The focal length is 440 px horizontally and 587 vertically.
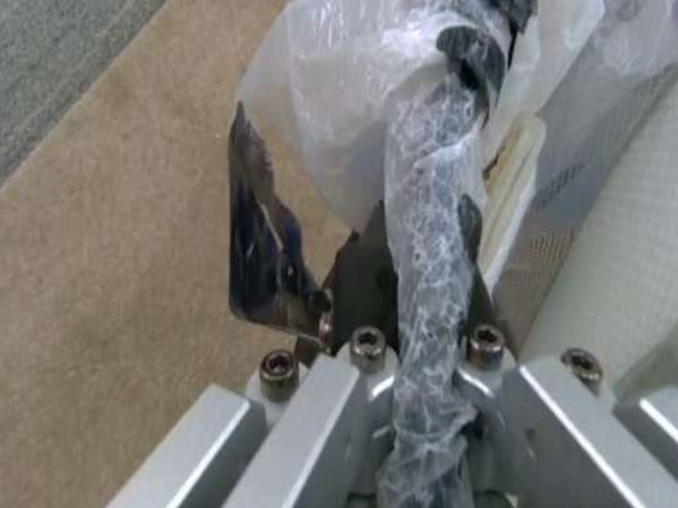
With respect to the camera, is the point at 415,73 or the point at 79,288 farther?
the point at 79,288

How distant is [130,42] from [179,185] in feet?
0.612

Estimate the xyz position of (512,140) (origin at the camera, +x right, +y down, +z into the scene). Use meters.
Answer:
(0.061, -0.030, 0.153)

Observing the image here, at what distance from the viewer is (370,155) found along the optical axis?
139 mm

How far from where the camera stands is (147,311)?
1.426ft

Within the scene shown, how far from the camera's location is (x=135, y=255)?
0.454 m

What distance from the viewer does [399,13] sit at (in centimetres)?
13.0

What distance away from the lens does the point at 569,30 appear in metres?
0.142

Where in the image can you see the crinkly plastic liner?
[429, 183]

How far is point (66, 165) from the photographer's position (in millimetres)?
485

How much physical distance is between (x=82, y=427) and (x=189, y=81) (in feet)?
1.020

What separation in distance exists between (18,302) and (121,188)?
0.123m

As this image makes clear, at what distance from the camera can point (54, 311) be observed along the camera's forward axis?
1.404 ft

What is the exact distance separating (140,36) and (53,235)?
0.222m

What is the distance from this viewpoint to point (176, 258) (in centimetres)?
45.7

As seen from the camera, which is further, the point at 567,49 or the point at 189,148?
the point at 189,148

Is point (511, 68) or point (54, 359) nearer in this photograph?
point (511, 68)

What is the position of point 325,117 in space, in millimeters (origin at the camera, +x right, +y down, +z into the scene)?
(-4, -32, 140)
